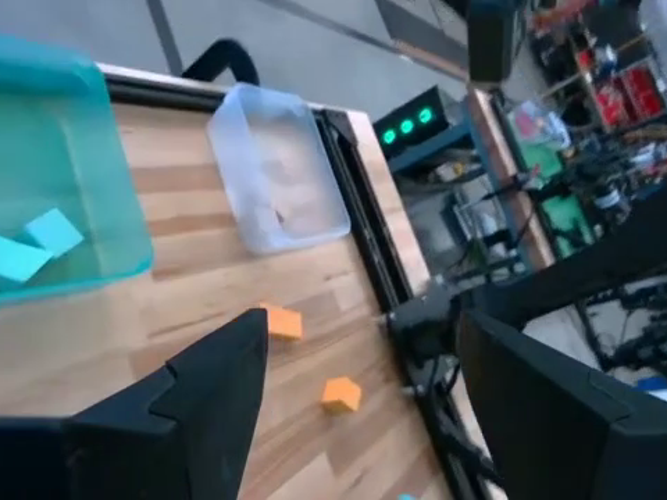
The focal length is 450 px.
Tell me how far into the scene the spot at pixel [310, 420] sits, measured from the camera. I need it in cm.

Roughly 48.8 centimetres.

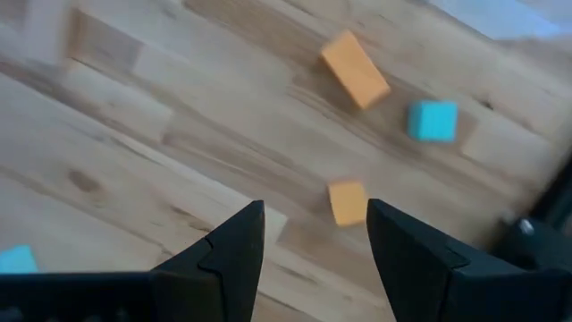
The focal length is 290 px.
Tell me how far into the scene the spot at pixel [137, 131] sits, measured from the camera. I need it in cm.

Roughly 28.6 centimetres.

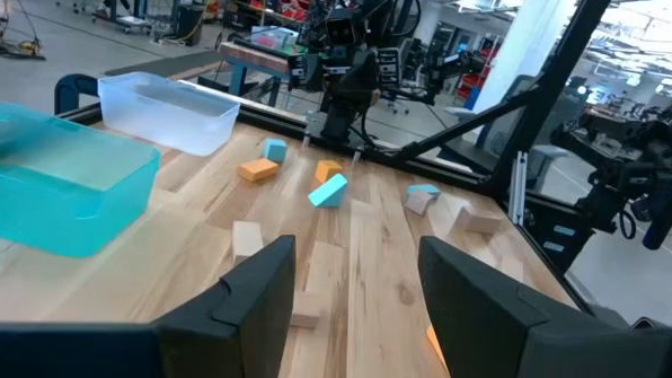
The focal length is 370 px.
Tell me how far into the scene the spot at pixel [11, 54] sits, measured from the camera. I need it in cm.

Roughly 314.1 centimetres.

